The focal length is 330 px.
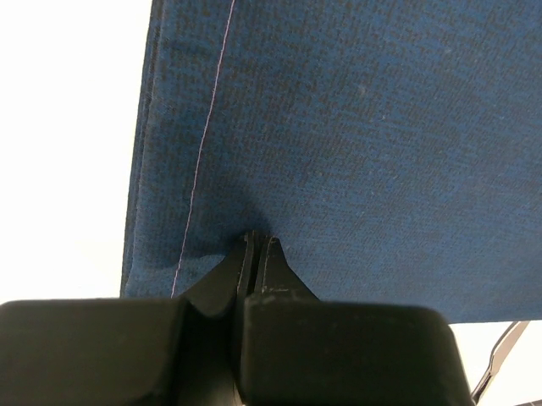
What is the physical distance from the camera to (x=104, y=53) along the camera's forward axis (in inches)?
3.68

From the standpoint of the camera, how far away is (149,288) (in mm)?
147

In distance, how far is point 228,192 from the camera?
129mm

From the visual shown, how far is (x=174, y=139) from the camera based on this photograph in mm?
110

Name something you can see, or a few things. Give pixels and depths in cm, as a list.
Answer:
- blue cloth [355,127]: 12.7 cm

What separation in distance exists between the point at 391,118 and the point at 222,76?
0.068 meters

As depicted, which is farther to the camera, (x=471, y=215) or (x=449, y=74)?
(x=471, y=215)

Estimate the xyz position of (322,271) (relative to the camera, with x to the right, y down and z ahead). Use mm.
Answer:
(27, 34, 175)

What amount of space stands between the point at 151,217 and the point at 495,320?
293mm

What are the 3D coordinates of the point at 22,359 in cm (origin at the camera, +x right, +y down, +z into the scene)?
(-2.4, 1.5, 3.1)

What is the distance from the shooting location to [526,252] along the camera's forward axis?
220mm

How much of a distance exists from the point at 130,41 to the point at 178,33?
0.046 feet

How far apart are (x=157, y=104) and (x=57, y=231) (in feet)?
0.208

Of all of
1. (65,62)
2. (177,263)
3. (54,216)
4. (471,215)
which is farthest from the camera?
(471,215)

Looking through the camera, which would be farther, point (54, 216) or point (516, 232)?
point (516, 232)

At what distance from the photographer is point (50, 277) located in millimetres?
133

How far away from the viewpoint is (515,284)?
24.5 centimetres

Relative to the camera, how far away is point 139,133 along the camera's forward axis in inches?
4.26
